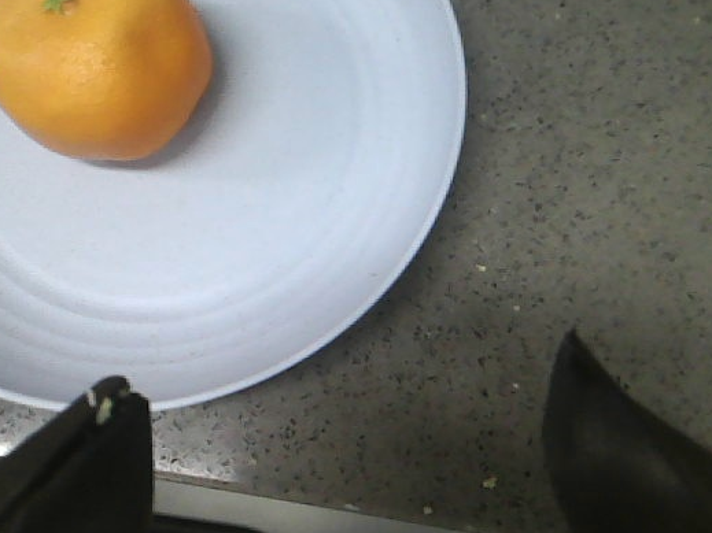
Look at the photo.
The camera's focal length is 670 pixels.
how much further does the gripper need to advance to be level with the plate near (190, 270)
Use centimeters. 12.7 centimeters
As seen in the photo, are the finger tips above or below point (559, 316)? Below
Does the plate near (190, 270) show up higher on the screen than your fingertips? Yes
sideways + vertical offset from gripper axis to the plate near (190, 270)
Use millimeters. Left 55 millimeters / down 28 millimeters
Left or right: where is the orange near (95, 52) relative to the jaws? Left
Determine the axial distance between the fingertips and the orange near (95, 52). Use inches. 4.6 inches
